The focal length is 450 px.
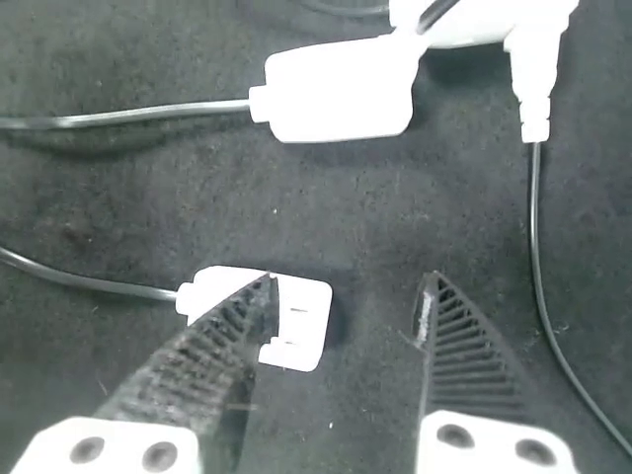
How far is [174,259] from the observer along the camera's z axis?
0.575 ft

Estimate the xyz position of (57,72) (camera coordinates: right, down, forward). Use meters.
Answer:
(-0.100, -0.063, 0.179)

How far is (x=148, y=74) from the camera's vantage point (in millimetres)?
175

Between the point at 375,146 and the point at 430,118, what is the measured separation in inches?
0.86

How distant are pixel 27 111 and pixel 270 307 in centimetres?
13.6

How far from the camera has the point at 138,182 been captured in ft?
0.578

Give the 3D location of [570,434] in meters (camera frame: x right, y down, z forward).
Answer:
(0.094, 0.073, 0.162)

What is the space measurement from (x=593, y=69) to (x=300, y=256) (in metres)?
0.125

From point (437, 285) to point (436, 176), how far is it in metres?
0.058

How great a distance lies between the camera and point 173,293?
0.174 m

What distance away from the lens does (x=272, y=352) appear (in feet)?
0.489

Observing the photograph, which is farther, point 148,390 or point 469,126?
point 469,126

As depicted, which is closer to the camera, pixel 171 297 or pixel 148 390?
pixel 148 390

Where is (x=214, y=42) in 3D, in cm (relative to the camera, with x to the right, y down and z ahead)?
(-3.6, -7.2, 17.2)

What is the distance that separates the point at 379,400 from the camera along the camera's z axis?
16.8 centimetres

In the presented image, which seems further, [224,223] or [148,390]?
[224,223]

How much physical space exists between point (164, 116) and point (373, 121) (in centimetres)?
8.2

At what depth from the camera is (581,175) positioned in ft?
0.526

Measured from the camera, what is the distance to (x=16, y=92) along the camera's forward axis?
181 mm

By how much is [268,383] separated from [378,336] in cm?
4.6

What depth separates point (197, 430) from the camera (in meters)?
0.079
